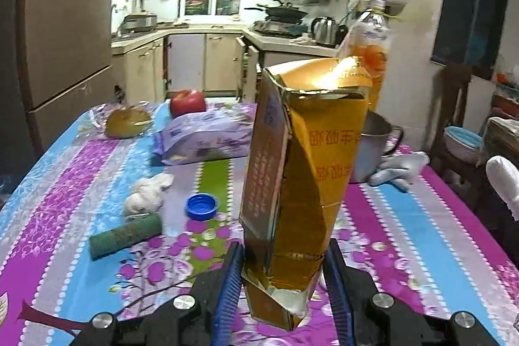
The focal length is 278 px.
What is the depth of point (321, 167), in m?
0.08
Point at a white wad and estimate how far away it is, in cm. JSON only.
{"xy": [146, 193], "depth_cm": 29.7}
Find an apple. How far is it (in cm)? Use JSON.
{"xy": [188, 101], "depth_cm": 49.7}
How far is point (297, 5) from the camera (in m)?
2.29
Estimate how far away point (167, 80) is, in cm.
268.2
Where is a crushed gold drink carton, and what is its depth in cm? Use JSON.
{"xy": [304, 173], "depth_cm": 7.8}
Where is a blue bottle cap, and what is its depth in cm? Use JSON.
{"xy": [201, 205], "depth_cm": 33.5}
